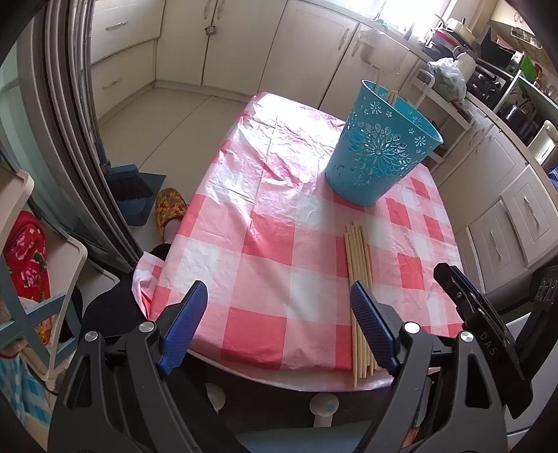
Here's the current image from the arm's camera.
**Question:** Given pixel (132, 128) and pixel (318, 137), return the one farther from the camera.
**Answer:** Pixel (132, 128) lies farther out.

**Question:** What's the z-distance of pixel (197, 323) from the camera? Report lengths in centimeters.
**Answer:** Pixel (197, 323) sits about 10.1cm away.

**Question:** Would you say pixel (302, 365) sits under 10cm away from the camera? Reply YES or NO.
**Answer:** NO

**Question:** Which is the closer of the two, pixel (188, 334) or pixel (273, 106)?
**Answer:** Looks like pixel (188, 334).

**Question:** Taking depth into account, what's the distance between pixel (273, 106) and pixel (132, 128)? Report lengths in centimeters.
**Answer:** The distance is about 90.5cm.

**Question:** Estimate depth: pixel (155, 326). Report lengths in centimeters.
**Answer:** About 7.0cm from the camera.

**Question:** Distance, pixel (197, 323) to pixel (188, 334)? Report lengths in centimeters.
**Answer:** approx 1.4cm

